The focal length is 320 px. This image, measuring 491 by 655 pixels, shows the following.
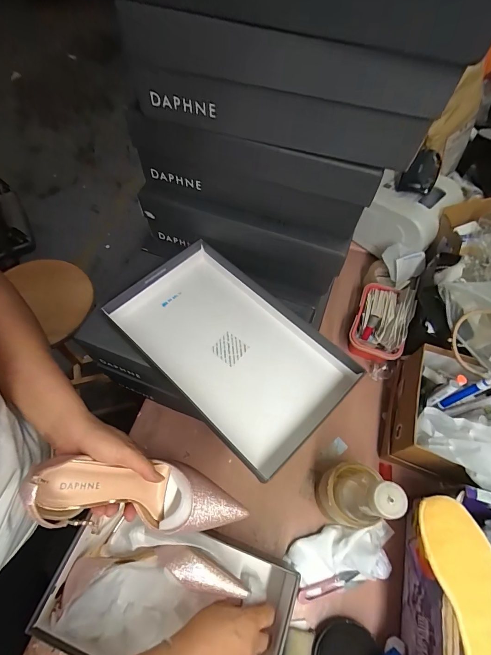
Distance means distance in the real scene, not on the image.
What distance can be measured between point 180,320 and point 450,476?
0.477 m

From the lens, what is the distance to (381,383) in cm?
63.1

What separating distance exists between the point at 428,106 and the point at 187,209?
11.34 inches

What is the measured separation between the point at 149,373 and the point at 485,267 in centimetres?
62.1

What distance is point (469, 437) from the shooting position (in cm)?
43.1

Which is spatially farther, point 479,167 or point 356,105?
point 479,167

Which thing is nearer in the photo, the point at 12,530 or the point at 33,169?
the point at 12,530

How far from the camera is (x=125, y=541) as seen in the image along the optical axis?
0.442 metres

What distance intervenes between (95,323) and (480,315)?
0.613 m

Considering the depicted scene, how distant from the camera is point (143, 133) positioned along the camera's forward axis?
0.403 meters

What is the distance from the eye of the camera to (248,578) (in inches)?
16.95

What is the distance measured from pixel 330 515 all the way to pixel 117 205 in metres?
1.777

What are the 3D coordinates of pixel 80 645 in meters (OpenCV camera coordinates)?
(-0.204, 0.392, 0.351)

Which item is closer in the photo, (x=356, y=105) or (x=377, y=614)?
(x=356, y=105)

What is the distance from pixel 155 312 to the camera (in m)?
0.461

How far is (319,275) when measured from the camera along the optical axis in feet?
1.511

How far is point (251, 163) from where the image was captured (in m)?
0.391

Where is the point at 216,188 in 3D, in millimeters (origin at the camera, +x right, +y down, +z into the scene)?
(-39, -180, 439)

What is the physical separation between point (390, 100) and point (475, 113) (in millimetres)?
663

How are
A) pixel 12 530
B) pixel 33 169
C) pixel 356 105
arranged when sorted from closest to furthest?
pixel 356 105
pixel 12 530
pixel 33 169

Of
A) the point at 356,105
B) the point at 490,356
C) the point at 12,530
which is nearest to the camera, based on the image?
the point at 356,105

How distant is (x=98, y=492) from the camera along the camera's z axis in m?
0.333

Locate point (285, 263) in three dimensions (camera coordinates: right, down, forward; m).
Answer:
(0.055, -0.088, 0.471)
